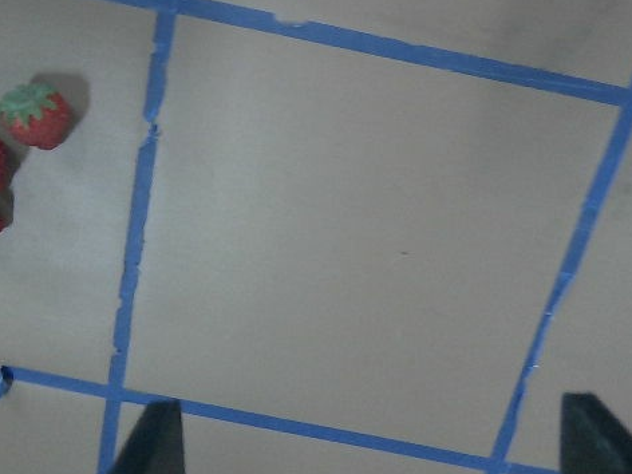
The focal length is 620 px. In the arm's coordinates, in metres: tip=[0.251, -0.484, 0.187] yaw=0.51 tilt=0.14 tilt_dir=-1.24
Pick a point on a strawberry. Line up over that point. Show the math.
Strawberry: at (34, 111)
Spot straight below the gripper: (353, 213)
Error right in the picture ≈ -0.155 m
Error up in the picture ≈ 0.064 m
Picture right, in the arm's axes = (cos(yaw), sin(yaw)) = (cos(0.51), sin(0.51)) = (0.873, 0.488)
Picture up, in the arm's axes = (-sin(yaw), cos(yaw)) = (-0.488, 0.873)
Move = error right * picture right + error up * picture up = -0.155 * (0.873, 0.488) + 0.064 * (-0.488, 0.873) = (-0.167, -0.020) m
Target = tip + move = (0.251, -0.484) + (-0.167, -0.020) = (0.084, -0.504) m
Length of the move = sqrt((-0.167)^2 + (-0.020)^2) = 0.168 m
Lined up already (within 0.02 m)? 0.168 >= 0.02, so no
